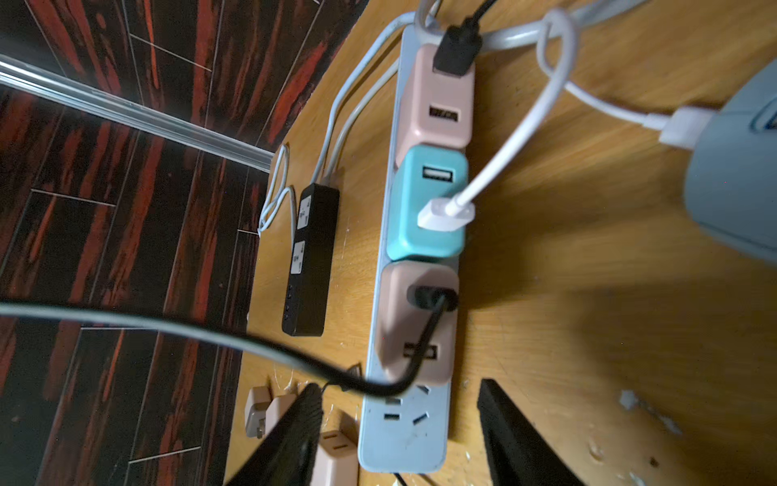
Does the robot need to move its hand up or down, as its camera sees things, to point at the pale blue power strip at 406,438? Answer: down
you're the gripper. is the black box at 311,260 less than 20 inches from your fingertips? Reply YES or NO. Answer: YES.
how much left or right till im lined up with the pale blue power strip at 406,438
Report lengths in inches. Digits only. Count right as positive. Answer: +0.2
Report the distance the pale blue power strip at 406,438 lies ahead of the fingertips along the gripper's heading. Report lengths in inches. Digits only. Answer: 0.7
